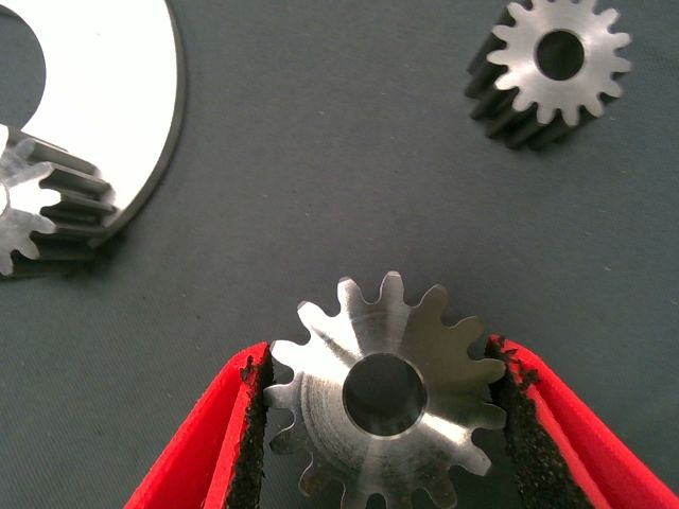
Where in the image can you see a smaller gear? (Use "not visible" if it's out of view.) (x=551, y=66)
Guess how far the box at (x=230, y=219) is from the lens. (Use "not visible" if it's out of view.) not visible
